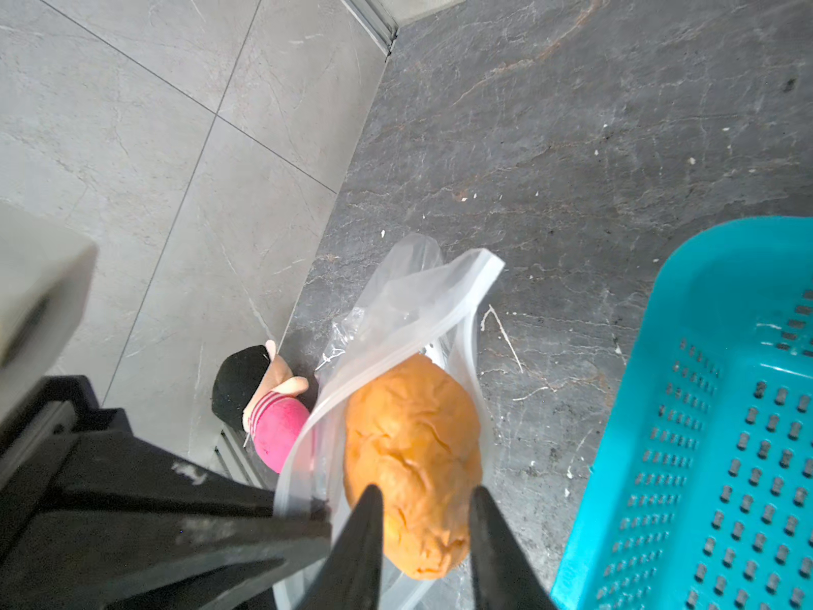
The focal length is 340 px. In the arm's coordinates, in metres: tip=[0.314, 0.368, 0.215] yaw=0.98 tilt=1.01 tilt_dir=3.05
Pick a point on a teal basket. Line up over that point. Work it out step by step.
Teal basket: pixel (760, 496)
Where the gripper would land: (463, 495)
Gap right in the image ≈ 0.081 m
Gap up in the image ≈ -0.009 m
Image right, in the arm's axes = (cos(yaw), sin(yaw)) = (cos(0.98), sin(0.98)) = (0.557, 0.830)
Image up, in the arm's axes = (-sin(yaw), cos(yaw)) = (-0.830, 0.557)
Move = gap right × image right + gap up × image up = 0.081 × (0.557, 0.830) + (-0.009) × (-0.830, 0.557) = (0.053, 0.062) m
Target = tip + move = (0.314, 0.368) + (0.053, 0.062) = (0.367, 0.430) m
Length of the move = √(0.053² + 0.062²) = 0.082 m
Lined up before the move (within 0.02 m)? 0.082 ≥ 0.02, so no
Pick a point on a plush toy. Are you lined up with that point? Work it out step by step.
Plush toy: pixel (256, 384)
Where the gripper would land: (463, 495)
Gap right in the image ≈ -0.394 m
Gap up in the image ≈ 0.085 m
Image right, in the arm's axes = (cos(yaw), sin(yaw)) = (cos(0.98), sin(0.98)) = (0.557, 0.830)
Image up, in the arm's axes = (-sin(yaw), cos(yaw)) = (-0.830, 0.557)
Move = gap right × image right + gap up × image up = -0.394 × (0.557, 0.830) + 0.085 × (-0.830, 0.557) = (-0.290, -0.280) m
Target = tip + move = (0.314, 0.368) + (-0.290, -0.280) = (0.024, 0.088) m
Length of the move = √((-0.290)² + (-0.280)²) = 0.403 m
Lined up (within 0.02 m)? 0.403 ≥ 0.02, so no
